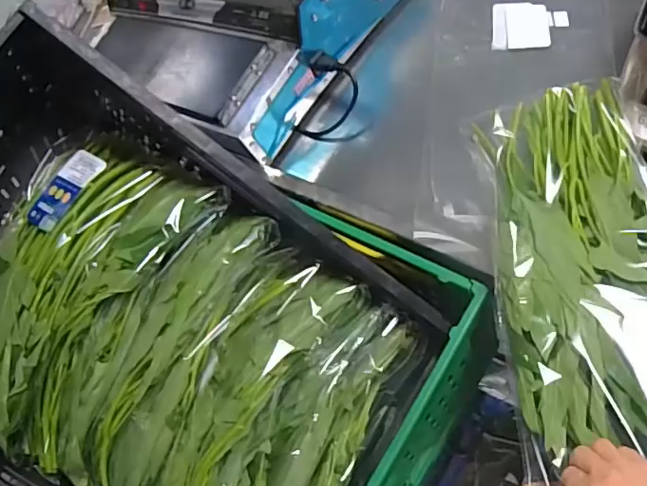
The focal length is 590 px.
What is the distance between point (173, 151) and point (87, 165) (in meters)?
0.104

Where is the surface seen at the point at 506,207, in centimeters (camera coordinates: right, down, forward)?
(18.8, -3.8, 58.8)

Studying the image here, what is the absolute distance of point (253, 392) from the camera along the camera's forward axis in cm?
60.4

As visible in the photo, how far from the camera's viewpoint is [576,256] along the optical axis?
51.4 cm

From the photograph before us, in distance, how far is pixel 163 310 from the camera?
0.592m

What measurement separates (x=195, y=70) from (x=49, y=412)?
0.503 meters

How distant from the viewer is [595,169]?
24.32 inches

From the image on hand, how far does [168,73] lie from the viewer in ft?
2.827

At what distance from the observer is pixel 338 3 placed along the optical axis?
0.790 meters

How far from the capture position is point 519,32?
80.1 cm

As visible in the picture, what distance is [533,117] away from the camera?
2.203 feet

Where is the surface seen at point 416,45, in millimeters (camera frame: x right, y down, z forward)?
(127, -306, 864)

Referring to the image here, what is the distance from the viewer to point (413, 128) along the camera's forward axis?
0.810 metres

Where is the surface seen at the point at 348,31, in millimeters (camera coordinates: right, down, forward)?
(20, -313, 837)

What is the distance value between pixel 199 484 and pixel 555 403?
0.384 m
